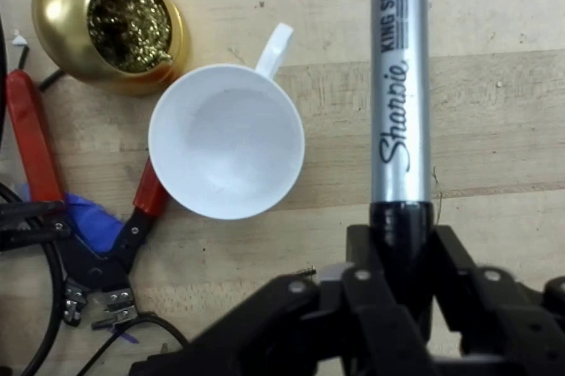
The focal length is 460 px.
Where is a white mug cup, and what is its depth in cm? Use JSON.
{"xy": [225, 128], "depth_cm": 28.5}
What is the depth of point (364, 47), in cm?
29.2
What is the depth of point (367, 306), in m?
0.11
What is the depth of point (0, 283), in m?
0.30
